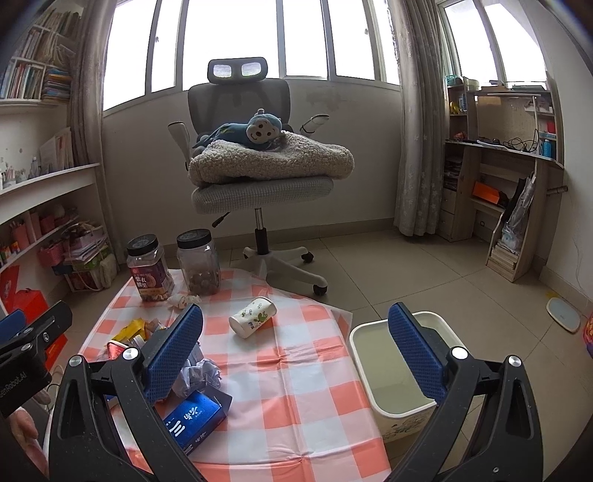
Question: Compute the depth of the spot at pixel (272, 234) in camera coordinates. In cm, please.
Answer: 150.9 centimeters

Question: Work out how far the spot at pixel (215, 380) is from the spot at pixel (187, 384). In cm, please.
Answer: 6.3 centimeters

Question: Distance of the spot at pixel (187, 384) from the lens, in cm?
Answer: 25.8 centimeters

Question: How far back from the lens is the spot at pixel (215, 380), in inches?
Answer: 12.3 inches

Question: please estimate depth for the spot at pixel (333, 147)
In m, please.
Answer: 0.747 meters

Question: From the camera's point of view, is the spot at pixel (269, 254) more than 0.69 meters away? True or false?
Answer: true

